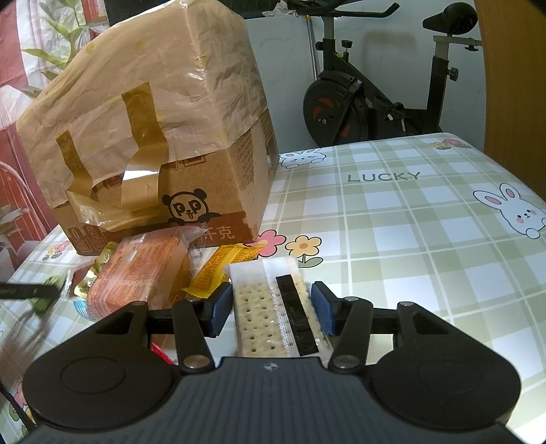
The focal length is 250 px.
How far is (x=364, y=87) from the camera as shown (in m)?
0.982

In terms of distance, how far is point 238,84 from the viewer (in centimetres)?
20.9

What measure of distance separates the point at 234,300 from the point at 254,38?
1.482 metres

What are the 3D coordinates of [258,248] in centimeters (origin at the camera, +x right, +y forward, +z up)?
(-1.0, 21.5, -2.0)

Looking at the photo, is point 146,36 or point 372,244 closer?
point 146,36

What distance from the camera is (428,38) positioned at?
0.743 m

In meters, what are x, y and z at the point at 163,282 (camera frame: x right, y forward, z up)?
(-0.076, 0.166, -0.041)

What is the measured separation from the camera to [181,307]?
87 millimetres

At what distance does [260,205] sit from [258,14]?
153.7 centimetres

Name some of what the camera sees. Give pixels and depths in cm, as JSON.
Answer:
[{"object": "cracker pack", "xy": [276, 307], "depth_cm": 12.5}]

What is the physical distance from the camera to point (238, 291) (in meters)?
0.137

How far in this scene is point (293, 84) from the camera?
1.366 m

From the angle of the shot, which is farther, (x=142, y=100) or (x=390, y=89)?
(x=390, y=89)

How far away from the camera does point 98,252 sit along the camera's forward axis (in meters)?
0.281

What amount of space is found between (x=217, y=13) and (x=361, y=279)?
0.245 m

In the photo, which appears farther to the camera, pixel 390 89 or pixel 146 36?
pixel 390 89

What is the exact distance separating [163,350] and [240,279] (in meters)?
0.076

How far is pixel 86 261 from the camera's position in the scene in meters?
0.287
